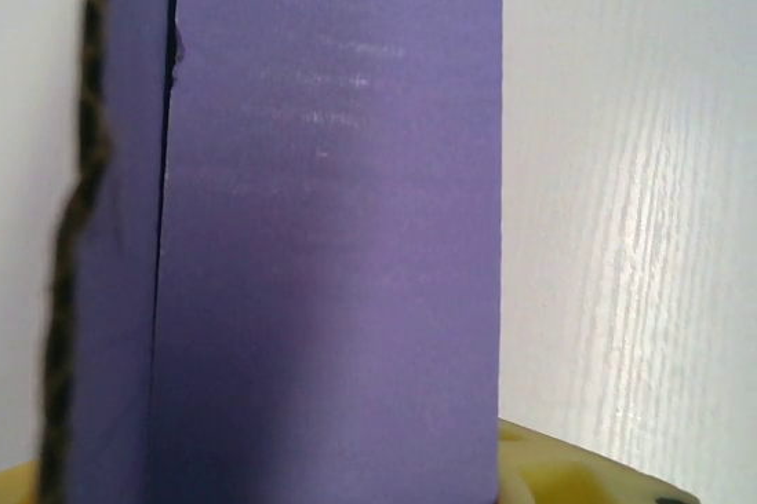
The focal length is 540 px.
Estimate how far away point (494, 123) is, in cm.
7.2
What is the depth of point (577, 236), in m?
0.19
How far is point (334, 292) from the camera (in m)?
0.07
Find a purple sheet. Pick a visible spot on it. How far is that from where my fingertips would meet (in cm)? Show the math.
Where the fingertips would meet: at (322, 441), depth ≈ 9.3 cm
Purple sheet: at (326, 350), depth ≈ 6.7 cm
Forward = object depth − fingertip depth = 6.7 − 9.3 = -2.6 cm
Right of the fingertips ≈ 0.0 cm
Down from the fingertips ≈ -2.1 cm
Straight-line distance = √(forward² + right² + down²) = √((-2.6)² + 0.0² + (-2.1)²) = 3.3 cm
